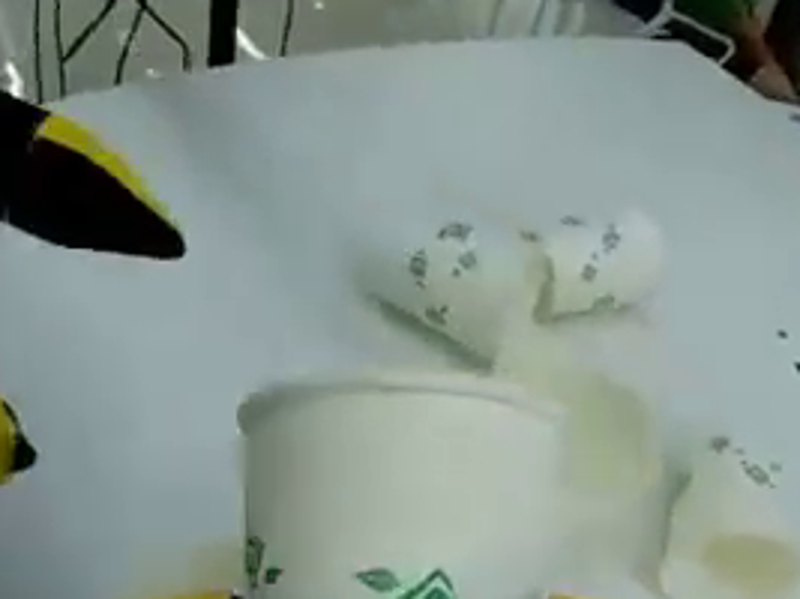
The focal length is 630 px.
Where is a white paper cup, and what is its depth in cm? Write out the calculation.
Location: (462, 277)
Opposite edges: (423, 327), (485, 225)
Size in the image = sqrt((485 - 423)^2 + (327 - 225)^2) = 119 px
Real size: about 6.4 cm
Distance = focal length * real size / size in the image = 630 * 6.4 / 119 = 33.9 cm
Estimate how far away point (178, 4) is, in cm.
241.2
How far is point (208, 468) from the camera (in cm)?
27.4
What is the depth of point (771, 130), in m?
0.784
